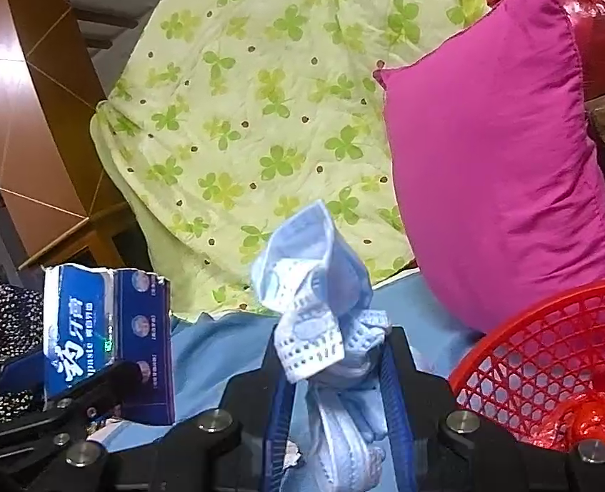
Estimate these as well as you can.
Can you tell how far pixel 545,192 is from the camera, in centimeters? Around 31.5 centimeters
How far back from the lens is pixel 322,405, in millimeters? Around 112 millimeters
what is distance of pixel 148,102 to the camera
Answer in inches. Around 51.8 inches
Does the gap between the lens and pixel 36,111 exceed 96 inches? No
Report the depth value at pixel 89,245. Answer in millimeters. Around 1275 millimeters
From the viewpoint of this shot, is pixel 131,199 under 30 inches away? No
